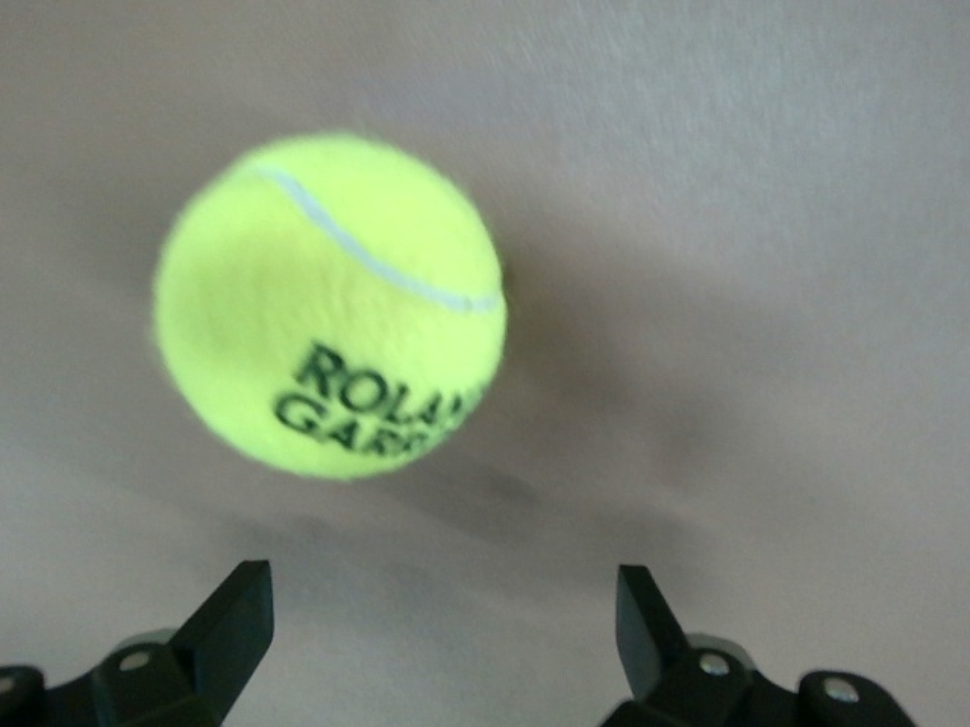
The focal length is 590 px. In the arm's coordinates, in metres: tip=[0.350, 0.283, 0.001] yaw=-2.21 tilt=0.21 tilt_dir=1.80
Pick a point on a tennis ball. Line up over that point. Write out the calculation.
Tennis ball: at (328, 329)
Spot straight below the gripper: (458, 552)
Error right in the image ~ -0.012 m
Error up in the image ~ 0.080 m
Image right, in the arm's axes = (cos(yaw), sin(yaw)) = (cos(-2.21), sin(-2.21)) = (-0.597, -0.803)
Image up, in the arm's axes = (-sin(yaw), cos(yaw)) = (0.803, -0.597)
Move = error right * image right + error up * image up = -0.012 * (-0.597, -0.803) + 0.080 * (0.803, -0.597) = (0.071, -0.038) m
New position = tip + move = (0.350, 0.283) + (0.071, -0.038) = (0.421, 0.245) m
Distance to move = sqrt(0.071**2 + (-0.038)**2) = 0.081 m
Already lined up (within 0.02 m)? 0.081 >= 0.02, so no
